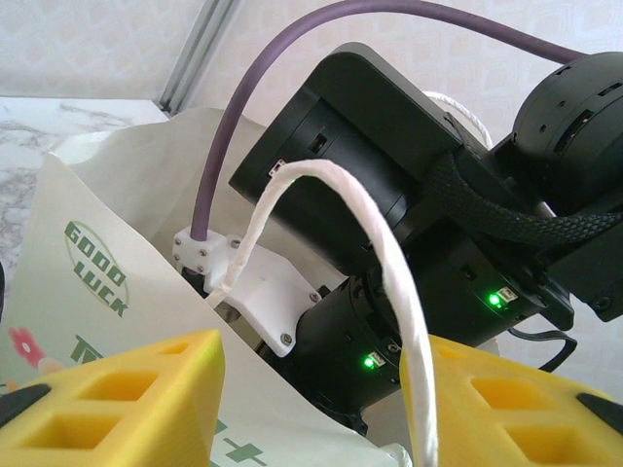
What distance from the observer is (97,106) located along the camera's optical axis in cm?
57.5

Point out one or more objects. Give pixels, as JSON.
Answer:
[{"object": "white twisted handle", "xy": [389, 282]}]

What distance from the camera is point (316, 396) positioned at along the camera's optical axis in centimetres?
17.7

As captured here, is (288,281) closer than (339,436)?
No

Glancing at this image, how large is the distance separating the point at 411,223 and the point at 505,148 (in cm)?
6.0

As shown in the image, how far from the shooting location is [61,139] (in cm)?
48.6

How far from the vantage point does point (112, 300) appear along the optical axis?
0.478 feet

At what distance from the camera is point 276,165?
125 millimetres

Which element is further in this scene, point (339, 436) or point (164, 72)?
point (164, 72)

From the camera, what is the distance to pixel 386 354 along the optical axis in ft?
0.516

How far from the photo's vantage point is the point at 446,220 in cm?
13.3

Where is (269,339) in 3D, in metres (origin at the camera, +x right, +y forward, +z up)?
(-0.019, 0.178, -0.050)

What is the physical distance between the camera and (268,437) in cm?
14.4

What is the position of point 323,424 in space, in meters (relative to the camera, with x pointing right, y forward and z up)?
(0.005, 0.133, -0.068)

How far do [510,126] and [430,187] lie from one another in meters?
0.465

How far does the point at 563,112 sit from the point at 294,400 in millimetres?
131

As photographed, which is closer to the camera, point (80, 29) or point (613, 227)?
point (613, 227)

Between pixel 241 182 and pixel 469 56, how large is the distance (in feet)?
1.628
